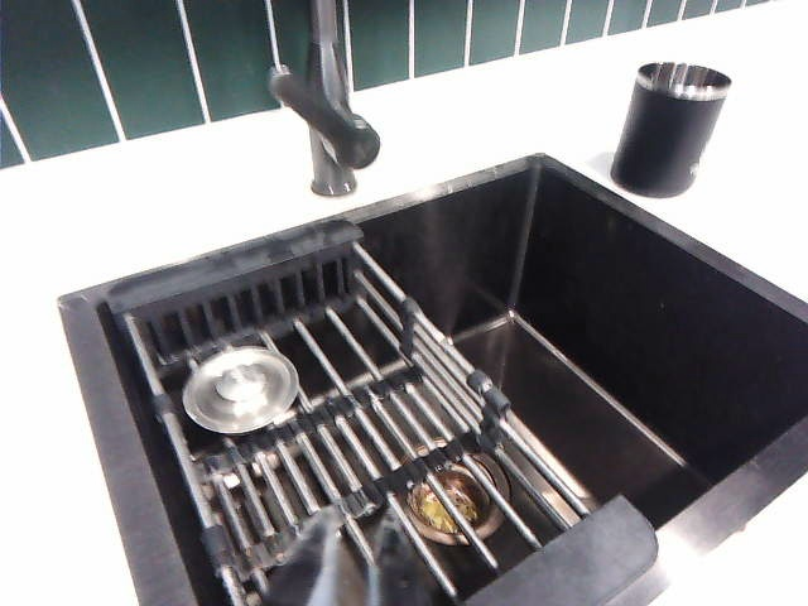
(1) Which direction, right or left, would you tug the round metal plug to get it nearer the middle of the image?
Solution: right
(2) Would a gripper nudging the round metal plug straight to the image's vertical midline push it right or left?
Solution: right
